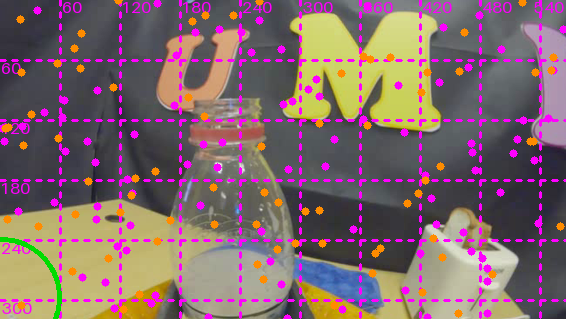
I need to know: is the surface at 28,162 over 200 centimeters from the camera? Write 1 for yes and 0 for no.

0

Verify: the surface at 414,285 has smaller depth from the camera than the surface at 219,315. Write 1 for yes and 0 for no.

0

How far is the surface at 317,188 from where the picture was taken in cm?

61.8

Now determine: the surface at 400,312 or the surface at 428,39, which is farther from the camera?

surface at 428,39

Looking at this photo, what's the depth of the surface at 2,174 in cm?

66.6

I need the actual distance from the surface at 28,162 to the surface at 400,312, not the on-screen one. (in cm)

133.2

